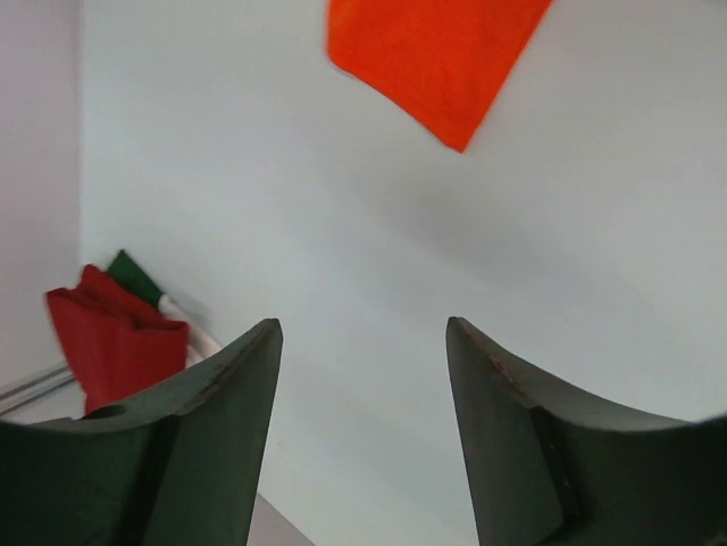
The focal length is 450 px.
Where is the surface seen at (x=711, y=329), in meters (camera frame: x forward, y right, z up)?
(0.249, 0.195, -0.030)

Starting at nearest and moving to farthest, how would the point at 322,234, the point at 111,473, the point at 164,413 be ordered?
the point at 111,473
the point at 164,413
the point at 322,234

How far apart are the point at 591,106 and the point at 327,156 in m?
0.183

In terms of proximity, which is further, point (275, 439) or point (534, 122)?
point (275, 439)

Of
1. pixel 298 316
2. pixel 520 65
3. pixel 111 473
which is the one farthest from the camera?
pixel 298 316

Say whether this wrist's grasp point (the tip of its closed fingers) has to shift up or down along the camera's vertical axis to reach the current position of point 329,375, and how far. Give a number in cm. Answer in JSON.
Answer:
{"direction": "down", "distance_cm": 7.5}

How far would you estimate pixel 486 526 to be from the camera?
0.104 meters

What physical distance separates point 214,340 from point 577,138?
1.326 feet

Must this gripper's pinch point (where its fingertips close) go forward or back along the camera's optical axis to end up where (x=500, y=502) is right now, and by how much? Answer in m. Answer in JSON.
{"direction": "back", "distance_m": 0.057}

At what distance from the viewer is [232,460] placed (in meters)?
0.096

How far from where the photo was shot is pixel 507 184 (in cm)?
28.0

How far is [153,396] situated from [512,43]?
0.857 feet

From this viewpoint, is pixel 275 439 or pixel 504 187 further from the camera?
pixel 275 439

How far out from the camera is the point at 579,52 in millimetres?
239

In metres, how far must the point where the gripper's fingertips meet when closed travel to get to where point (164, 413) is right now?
0.083

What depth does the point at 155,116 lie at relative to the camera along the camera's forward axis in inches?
16.89

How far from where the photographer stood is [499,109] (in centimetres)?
26.9

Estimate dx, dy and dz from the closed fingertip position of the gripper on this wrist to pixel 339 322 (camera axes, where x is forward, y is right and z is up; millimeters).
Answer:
(241, -23, -22)

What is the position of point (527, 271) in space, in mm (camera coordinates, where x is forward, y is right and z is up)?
(291, 105, 4)

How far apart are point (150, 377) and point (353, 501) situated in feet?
0.790

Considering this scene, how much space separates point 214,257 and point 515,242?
11.79 inches

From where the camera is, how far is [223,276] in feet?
1.486

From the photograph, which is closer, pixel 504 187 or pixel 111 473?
pixel 111 473

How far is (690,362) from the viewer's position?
25.9 cm

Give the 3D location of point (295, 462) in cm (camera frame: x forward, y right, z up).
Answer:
(48.7, -7.9, -20.4)

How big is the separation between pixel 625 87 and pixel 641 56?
0.050 feet

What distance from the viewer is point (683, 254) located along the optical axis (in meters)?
0.244
